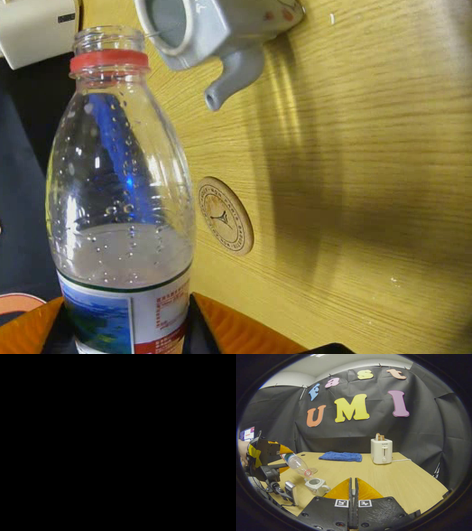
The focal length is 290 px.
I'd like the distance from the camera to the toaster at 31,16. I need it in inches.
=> 10.2 inches.
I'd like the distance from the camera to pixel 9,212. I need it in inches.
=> 17.0 inches.
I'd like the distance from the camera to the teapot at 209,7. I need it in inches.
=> 3.6 inches.
